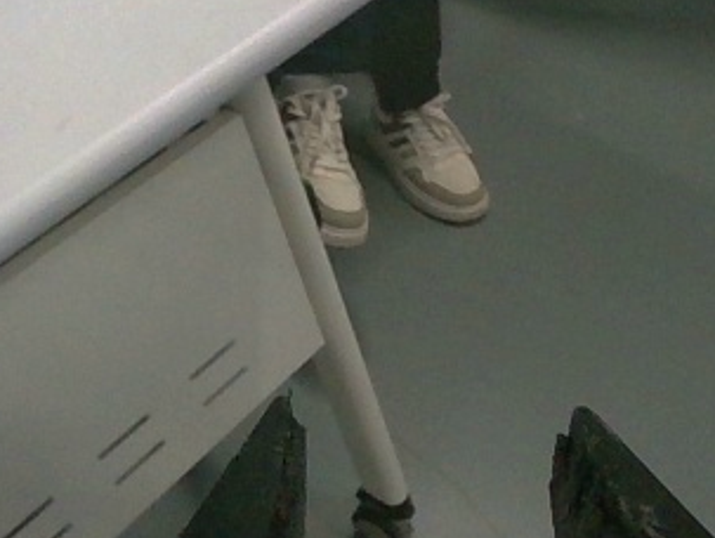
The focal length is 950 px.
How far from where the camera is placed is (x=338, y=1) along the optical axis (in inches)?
20.47

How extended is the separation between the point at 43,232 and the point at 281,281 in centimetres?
17.4

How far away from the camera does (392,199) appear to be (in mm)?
1456

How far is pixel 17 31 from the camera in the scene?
512 millimetres

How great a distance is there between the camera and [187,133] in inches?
18.84

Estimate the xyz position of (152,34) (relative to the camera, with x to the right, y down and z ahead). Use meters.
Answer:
(-0.111, -0.127, 0.503)

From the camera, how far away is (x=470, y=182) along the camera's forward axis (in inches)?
54.84

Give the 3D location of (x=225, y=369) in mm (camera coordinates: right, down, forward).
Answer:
(-83, 63, 593)

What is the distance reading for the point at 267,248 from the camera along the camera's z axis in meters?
0.525

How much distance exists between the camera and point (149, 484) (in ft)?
2.050

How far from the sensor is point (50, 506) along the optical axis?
0.539 m

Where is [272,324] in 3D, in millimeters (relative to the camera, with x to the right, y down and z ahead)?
(-54, 35, 603)

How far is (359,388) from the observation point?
35.62 inches

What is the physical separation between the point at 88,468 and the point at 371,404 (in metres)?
0.423
